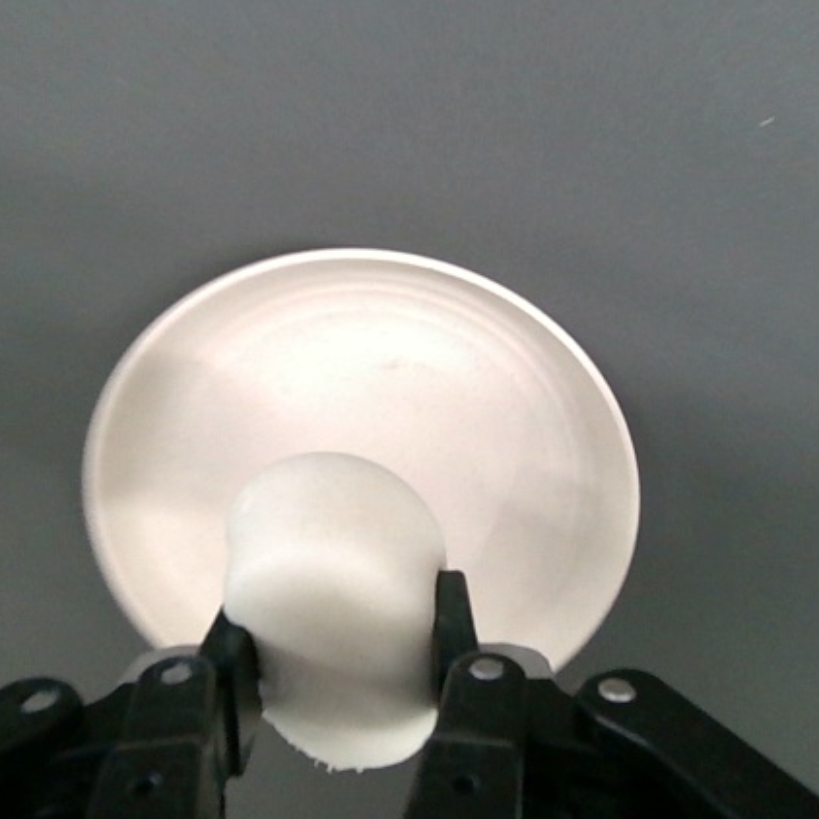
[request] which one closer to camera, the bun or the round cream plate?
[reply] bun
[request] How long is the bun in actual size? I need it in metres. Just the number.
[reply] 0.057
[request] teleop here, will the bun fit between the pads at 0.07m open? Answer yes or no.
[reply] Yes
